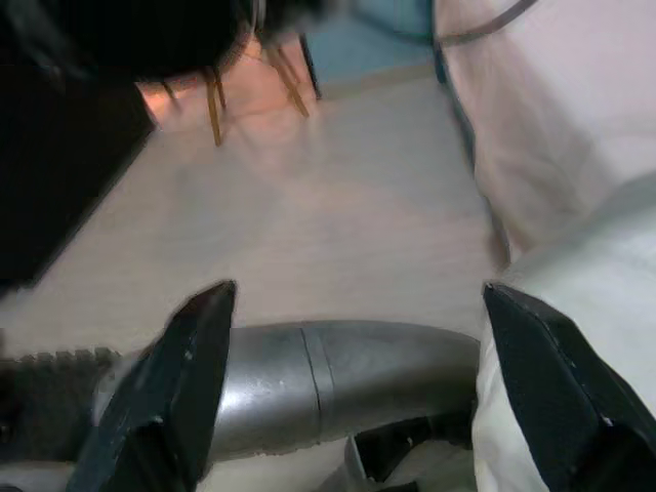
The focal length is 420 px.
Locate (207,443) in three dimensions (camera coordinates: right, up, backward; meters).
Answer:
(-0.025, -0.043, -0.083)

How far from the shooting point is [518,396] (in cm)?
9.4

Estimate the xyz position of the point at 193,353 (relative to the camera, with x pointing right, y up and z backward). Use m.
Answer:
(-0.026, -0.023, -0.079)

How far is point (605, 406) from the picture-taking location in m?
0.067

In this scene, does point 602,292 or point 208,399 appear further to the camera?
point 602,292

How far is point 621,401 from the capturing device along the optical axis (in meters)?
0.068

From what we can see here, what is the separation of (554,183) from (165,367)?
48.3 centimetres

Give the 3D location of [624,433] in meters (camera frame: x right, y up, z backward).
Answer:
(0.047, -0.031, -0.064)

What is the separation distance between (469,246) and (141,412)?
3.035 ft

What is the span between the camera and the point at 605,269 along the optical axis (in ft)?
0.619

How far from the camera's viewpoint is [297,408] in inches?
10.56

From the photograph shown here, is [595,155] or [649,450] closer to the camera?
[649,450]

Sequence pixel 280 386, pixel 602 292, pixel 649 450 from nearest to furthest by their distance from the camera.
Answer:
pixel 649 450 → pixel 602 292 → pixel 280 386

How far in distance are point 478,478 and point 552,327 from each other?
136 mm

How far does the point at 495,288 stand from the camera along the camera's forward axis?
108 millimetres

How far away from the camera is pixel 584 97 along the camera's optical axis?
0.421 metres

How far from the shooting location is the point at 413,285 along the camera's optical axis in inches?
35.02

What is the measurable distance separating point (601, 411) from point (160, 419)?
7.2 centimetres

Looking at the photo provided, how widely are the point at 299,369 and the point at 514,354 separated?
198mm

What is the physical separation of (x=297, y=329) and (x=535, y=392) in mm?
223

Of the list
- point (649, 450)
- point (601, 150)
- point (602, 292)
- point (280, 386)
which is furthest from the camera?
point (601, 150)

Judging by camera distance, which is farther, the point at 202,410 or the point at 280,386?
the point at 280,386

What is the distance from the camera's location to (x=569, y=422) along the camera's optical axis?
0.073 meters
